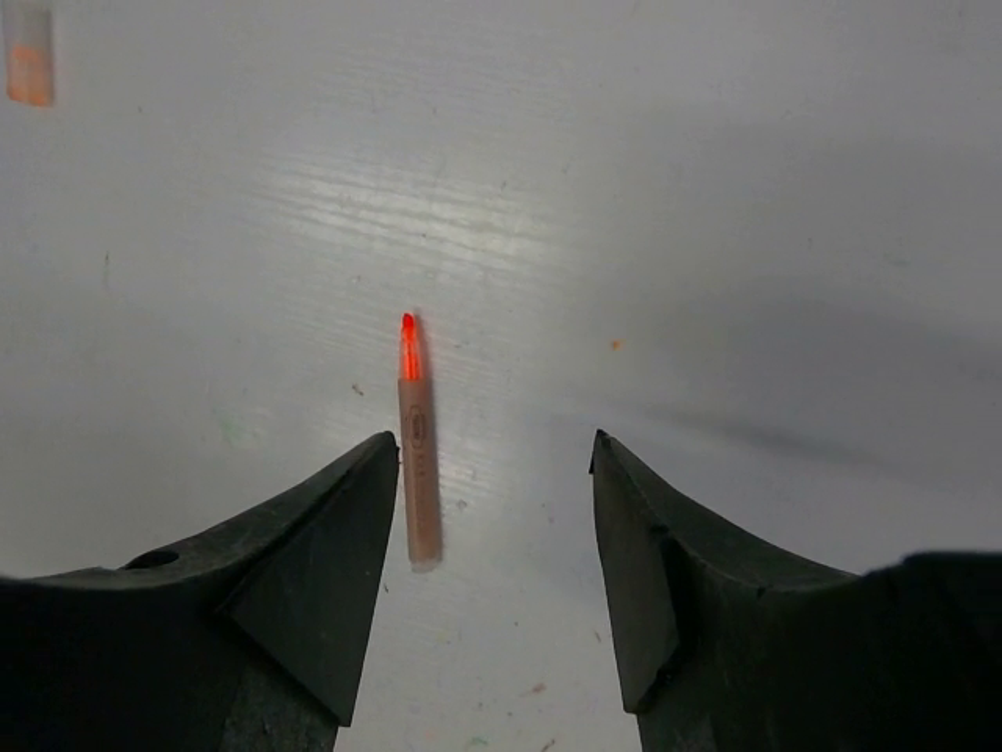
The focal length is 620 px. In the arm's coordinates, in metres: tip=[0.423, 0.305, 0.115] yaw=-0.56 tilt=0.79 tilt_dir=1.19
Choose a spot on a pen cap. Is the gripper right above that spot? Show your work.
Pen cap: pixel (33, 43)
Going straight down, the gripper lands at: (546, 394)
Offset right in the image ≈ -0.217 m
Offset up in the image ≈ 0.147 m
Image right, in the arm's axes = (cos(yaw), sin(yaw)) = (cos(-0.56), sin(-0.56)) = (0.847, -0.531)
Image up, in the arm's axes = (-sin(yaw), cos(yaw)) = (0.531, 0.847)
Move = offset right × image right + offset up × image up = -0.217 × (0.847, -0.531) + 0.147 × (0.531, 0.847) = (-0.106, 0.240) m
Goal = tip + move = (0.423, 0.305) + (-0.106, 0.240) = (0.317, 0.545) m
Length of the move = √((-0.106)² + 0.240²) = 0.262 m
Lined up (within 0.02 m)? 0.262 ≥ 0.02, so no
